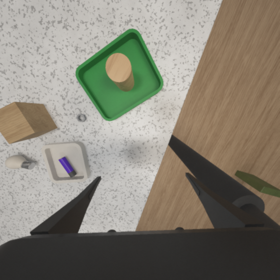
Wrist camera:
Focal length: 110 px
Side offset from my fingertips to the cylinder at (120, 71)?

3.0cm to the left.

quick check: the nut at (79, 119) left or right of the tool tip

Left.

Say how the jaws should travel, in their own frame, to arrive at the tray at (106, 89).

7.1cm to the left, then 12.2cm up, then 11.6cm forward.

